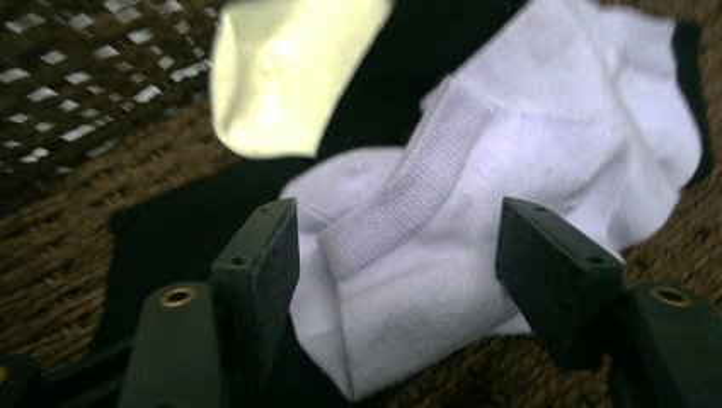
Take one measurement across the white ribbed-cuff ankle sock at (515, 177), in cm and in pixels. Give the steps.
Real size ≈ 17.6 cm
Endpoints: (299, 339), (675, 58)
Size in pixels = √((675 - 299)² + (339 - 58)²) = 469 px
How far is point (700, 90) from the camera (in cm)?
14.5
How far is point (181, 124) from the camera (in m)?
0.16
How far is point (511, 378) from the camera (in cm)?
12.2
